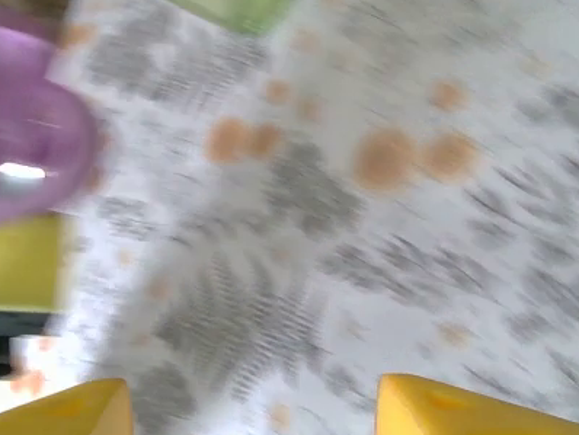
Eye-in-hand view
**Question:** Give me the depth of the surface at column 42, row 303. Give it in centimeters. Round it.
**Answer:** 18 centimeters.

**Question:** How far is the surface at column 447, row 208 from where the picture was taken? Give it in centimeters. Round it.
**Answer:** 32 centimeters.

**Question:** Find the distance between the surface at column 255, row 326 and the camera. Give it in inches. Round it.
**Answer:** 15 inches.

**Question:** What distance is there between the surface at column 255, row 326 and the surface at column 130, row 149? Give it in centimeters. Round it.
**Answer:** 24 centimeters.

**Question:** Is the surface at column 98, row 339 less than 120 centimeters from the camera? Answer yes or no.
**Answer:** Yes.

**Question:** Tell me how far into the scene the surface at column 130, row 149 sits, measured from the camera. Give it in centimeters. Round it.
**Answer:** 53 centimeters.

